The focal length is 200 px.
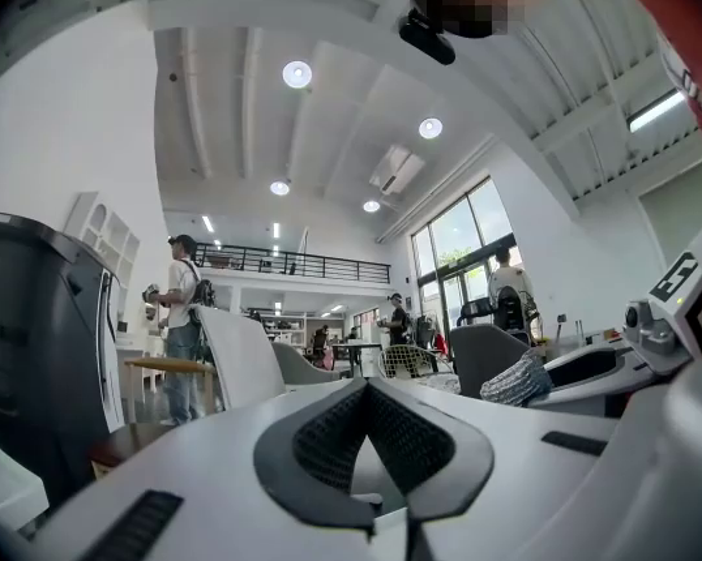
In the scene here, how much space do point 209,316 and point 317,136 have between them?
5412mm

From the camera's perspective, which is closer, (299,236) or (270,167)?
(270,167)

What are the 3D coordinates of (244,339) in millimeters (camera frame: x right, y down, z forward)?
(-405, 225, 684)

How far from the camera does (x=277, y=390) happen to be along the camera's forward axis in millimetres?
772

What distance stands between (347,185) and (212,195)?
14.132 ft

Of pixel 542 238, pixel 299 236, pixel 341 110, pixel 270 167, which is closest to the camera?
pixel 542 238

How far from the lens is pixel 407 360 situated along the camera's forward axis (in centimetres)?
148.1

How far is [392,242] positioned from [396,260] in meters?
0.757

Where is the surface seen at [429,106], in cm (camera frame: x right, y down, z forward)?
(169.4, -387.0, 326.4)

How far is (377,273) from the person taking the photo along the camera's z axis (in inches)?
264.51

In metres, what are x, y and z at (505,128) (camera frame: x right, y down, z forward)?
(1.259, -1.266, 1.093)

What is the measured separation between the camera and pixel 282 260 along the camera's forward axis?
6113mm

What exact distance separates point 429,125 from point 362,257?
4.398 metres

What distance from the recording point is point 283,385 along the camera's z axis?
0.869 m

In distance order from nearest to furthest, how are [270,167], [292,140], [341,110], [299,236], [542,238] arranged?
[542,238] < [341,110] < [292,140] < [270,167] < [299,236]

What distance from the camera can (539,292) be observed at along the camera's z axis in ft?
8.130

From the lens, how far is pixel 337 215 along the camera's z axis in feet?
21.413

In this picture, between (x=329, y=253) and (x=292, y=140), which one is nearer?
(x=292, y=140)

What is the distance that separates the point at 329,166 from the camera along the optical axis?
5.241 m

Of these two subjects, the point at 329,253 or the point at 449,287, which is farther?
the point at 329,253

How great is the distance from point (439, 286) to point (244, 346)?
5201 mm

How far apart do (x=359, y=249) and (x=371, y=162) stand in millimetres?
2852

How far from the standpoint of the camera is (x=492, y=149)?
124.42 inches
